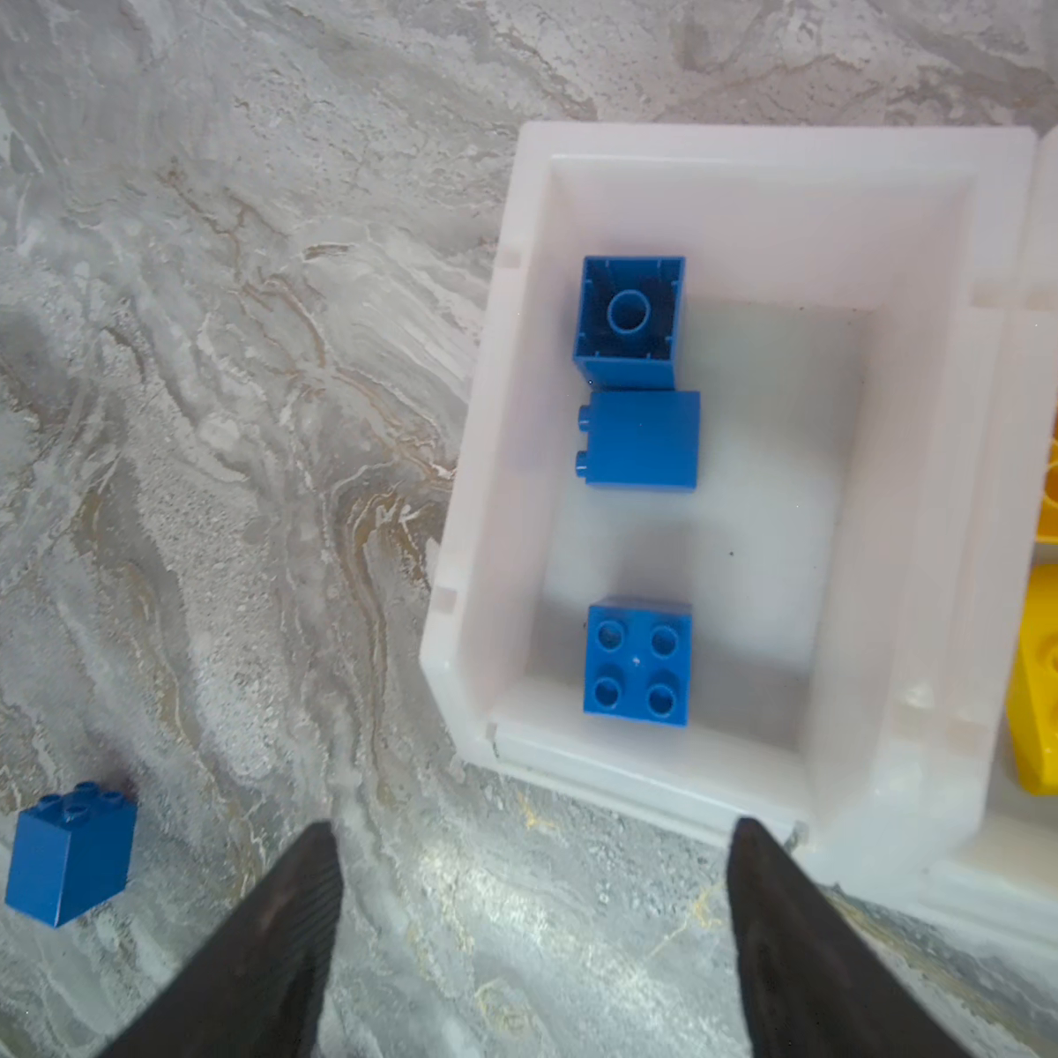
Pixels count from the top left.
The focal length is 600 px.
Which is longer when measured in real life, the blue lego at column 637, row 677 or the blue studded plastic brick at column 73, row 843?
A. the blue studded plastic brick
B. the blue lego
Answer:
A. the blue studded plastic brick
Hey, in this wrist-cam shot, is the blue lego at column 637, row 677 down or up from the blue studded plastic brick at column 73, row 843?
A. up
B. down
Answer:
A. up
Choose right or left: where is the blue studded plastic brick at column 73, row 843 relative to the blue lego at column 637, row 677 in the photo?
A. right
B. left
Answer:
B. left
